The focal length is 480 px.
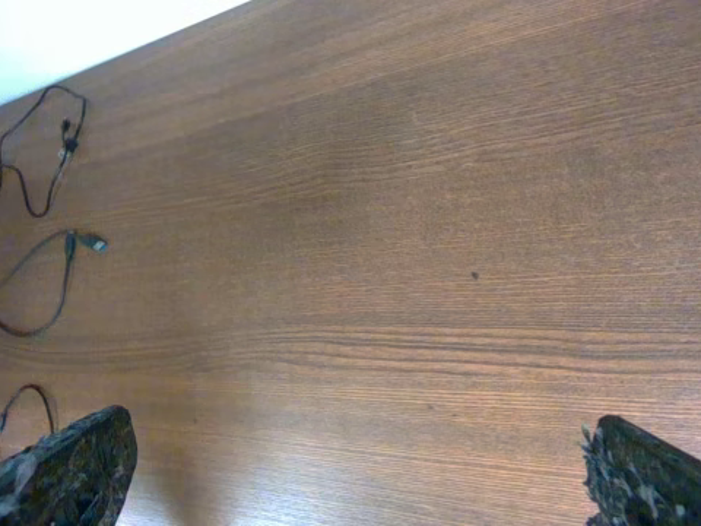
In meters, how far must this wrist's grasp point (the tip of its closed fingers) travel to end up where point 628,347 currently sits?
0.292

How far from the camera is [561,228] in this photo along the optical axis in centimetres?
35.1

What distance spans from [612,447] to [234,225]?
1.514ft

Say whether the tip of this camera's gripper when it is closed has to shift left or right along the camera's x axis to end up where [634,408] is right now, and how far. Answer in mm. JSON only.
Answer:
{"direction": "right", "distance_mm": 188}

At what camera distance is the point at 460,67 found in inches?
16.23

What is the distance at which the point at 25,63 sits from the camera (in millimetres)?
686

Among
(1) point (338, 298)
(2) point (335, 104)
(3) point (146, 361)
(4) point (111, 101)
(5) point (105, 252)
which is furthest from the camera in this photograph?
(4) point (111, 101)

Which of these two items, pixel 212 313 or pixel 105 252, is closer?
pixel 212 313

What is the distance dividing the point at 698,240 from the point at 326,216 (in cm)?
29.6

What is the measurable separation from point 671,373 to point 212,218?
0.442 metres

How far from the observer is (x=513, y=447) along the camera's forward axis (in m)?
0.343

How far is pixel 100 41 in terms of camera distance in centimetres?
63.6

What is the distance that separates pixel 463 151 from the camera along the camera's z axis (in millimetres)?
399

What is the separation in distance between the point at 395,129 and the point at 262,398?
0.281m

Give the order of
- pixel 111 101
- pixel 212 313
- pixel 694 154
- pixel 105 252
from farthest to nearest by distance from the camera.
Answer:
pixel 111 101
pixel 105 252
pixel 212 313
pixel 694 154

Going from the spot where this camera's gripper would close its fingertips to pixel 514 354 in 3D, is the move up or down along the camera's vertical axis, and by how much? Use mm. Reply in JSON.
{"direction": "down", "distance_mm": 34}

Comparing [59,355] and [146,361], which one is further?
[59,355]

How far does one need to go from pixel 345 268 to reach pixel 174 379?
0.231 metres

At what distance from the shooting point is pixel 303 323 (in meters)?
0.446

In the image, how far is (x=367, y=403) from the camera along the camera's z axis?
40.2 centimetres

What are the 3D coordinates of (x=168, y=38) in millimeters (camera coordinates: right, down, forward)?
(-233, -288, 613)

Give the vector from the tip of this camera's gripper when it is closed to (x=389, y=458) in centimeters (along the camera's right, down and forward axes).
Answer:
(2.9, 12.4, 29.1)

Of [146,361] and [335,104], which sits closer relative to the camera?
[335,104]

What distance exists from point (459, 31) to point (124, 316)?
0.475m

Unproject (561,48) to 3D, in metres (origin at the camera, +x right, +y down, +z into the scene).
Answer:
(0.170, -0.172, 0.373)

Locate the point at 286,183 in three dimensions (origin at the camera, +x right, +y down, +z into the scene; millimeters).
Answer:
(-64, -81, 483)

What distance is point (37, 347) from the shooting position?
2.092 ft
